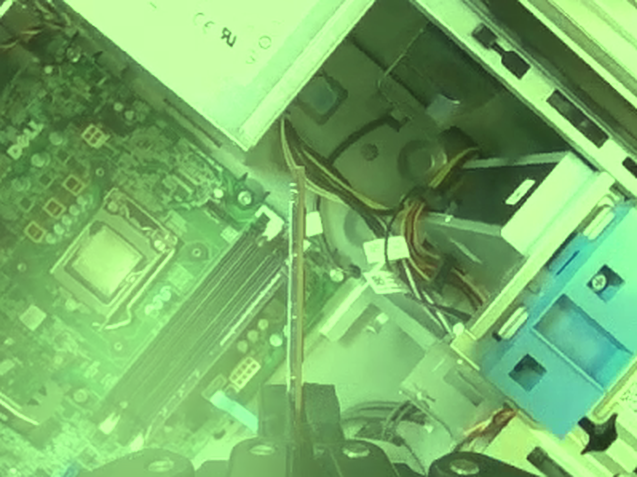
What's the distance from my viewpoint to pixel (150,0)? About 8.8 inches.
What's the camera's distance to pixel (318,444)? About 5.2 inches.
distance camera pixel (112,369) About 14.8 inches.
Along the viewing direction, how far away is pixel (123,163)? About 14.4 inches.
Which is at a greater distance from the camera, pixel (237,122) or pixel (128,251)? Pixel (128,251).
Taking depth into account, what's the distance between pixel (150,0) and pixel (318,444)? About 6.7 inches.
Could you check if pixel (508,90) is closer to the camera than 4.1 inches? No.
